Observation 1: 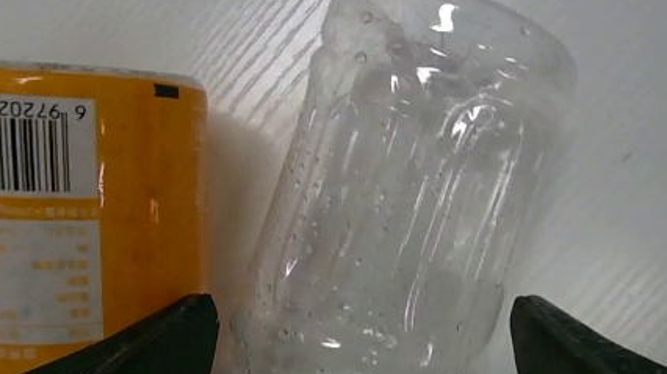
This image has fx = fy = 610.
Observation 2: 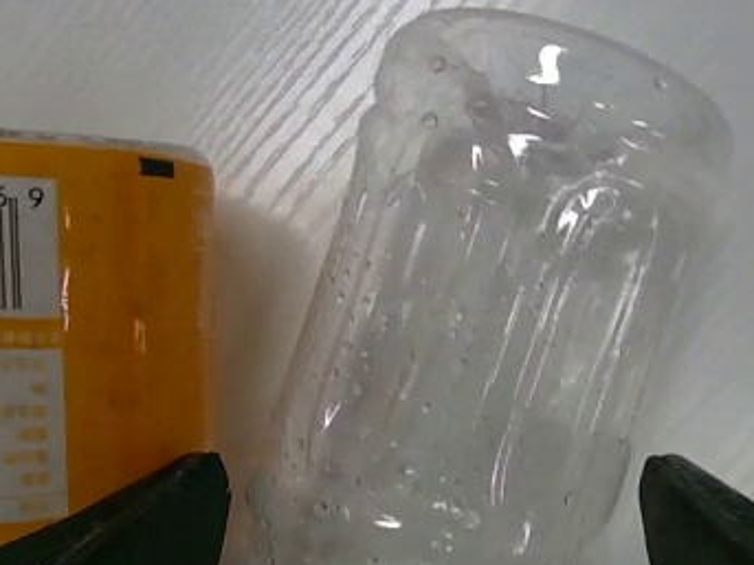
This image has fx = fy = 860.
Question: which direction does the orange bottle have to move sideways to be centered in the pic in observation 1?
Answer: right

